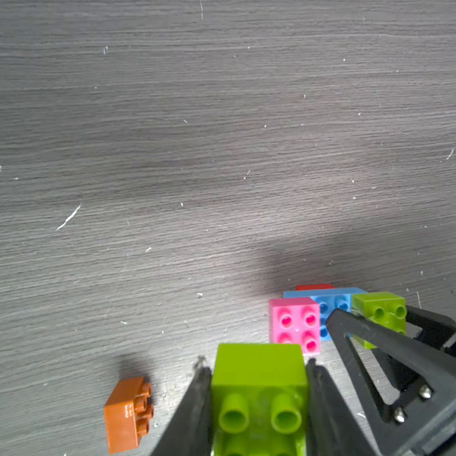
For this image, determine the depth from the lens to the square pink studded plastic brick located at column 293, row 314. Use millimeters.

172

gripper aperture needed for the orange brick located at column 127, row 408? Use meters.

0.035

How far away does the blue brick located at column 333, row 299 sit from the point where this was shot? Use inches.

7.9

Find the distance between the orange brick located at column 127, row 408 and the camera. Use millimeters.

183

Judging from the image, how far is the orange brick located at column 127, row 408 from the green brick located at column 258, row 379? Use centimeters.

15.4

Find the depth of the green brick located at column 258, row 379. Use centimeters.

7.9

